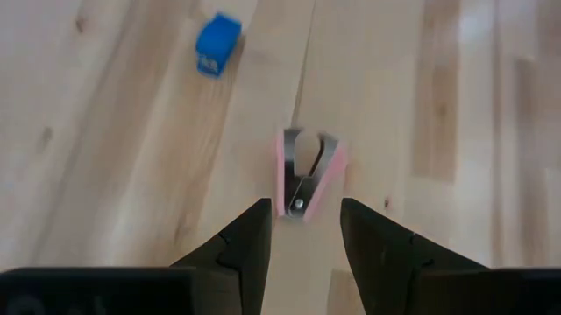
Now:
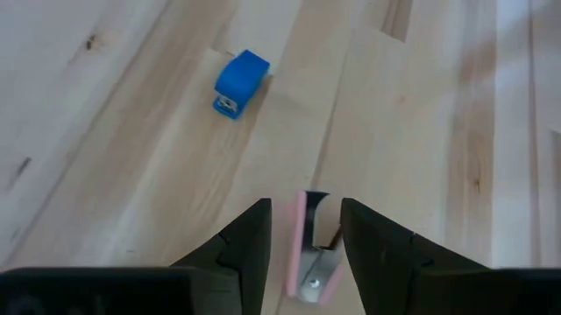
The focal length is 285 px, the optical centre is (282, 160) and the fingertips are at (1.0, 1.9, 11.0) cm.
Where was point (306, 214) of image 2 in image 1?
[285, 148]
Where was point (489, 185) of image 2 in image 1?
[454, 119]
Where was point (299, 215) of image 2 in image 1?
[279, 150]
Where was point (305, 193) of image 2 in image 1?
[283, 131]
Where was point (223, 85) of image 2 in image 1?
[203, 46]
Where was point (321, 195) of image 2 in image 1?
[297, 132]
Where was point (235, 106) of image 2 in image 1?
[216, 66]
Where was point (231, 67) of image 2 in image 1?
[208, 31]
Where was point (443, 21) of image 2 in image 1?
out of view
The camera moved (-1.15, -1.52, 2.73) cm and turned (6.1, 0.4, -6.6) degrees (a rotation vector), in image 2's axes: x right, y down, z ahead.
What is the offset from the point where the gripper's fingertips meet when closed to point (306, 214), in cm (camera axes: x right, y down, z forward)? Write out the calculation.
Same point in image 1: (285, 148)
Lens distortion: small
Without the rotation = (285, 148) rotated by (-6.1, -0.4, 6.6) degrees = (283, 179)
Disparity in y = 179 - 214 = -35 px
Pixels from centre = 179 - 160 = 19 px
Depth = (focal length * move down - pixels from centre * move ahead) / disparity = (285 * (-1.52) - 19 * 2.73) / (-35) = (-433.2 - 51.87) / (-35) = -485.07 / (-35) = 13.9 cm
Right of the camera = (x - centre x) * depth / focal length = (306 - 282) * 13.9 / 285 = 1.2 cm
Down from the camera = (y - centre y) * depth / focal length = (214 - 160) * 13.9 / 285 = 2.6 cm
Offset = (right, down, depth) - fingertips = (1.2, 2.6, 13.9) - (1.0, 1.9, 11.0) = (0.2, 0.7, 2.9) cm
Is that point where the fingertips would close? no
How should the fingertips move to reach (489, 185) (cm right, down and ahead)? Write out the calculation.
Same point in image 1: (454, 119)
Lens distortion: small
Without the rotation = (454, 119) rotated by (-6.1, -0.4, 6.6) degrees = (452, 169)
Disparity in x = 452 - 489 = -37 px
Pixels from centre = 452 - 282 = 170 px
Depth = (focal length * move right - pixels from centre * move ahead) / disparity = (285 * (-1.15) - 170 * 2.73) / (-37) = (-327.75 - 464.1) / (-37) = -791.85 / (-37) = 21.4 cm
Right of the camera ≈ 15.8 cm
Down from the camera ≈ 2.0 cm
Offset = (right, down, depth) - fingertips = (15.8, 2.0, 21.4) - (1.0, 1.9, 11.0) = (14.8, 0.1, 10.4) cm
Is that point where the fingertips would close? no
